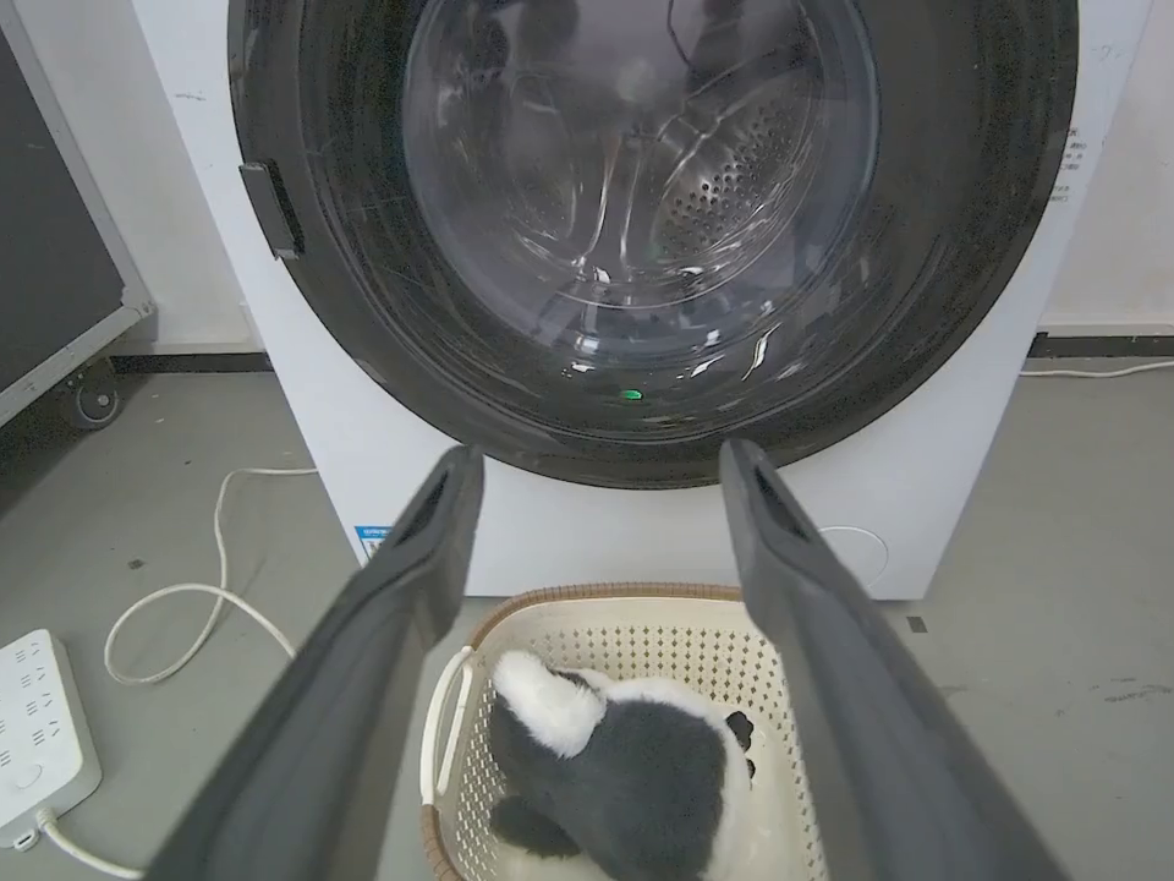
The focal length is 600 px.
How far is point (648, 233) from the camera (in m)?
0.452
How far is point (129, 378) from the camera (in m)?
1.202
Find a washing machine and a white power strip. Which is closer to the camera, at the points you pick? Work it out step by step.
Washing machine: at (657, 228), depth ≈ 45.0 cm
White power strip: at (27, 732), depth ≈ 56.9 cm
Comparison: 45.0 < 56.9
Closer to the camera: washing machine
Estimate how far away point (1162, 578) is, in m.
0.670
